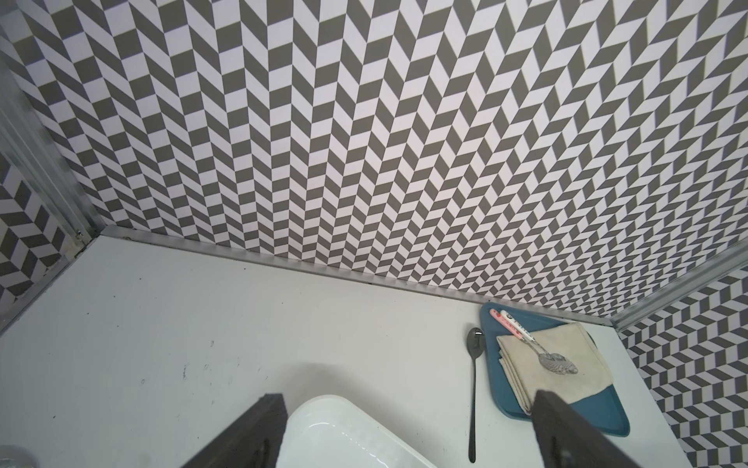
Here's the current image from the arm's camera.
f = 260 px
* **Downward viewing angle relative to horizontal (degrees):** 43
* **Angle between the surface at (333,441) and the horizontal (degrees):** 1
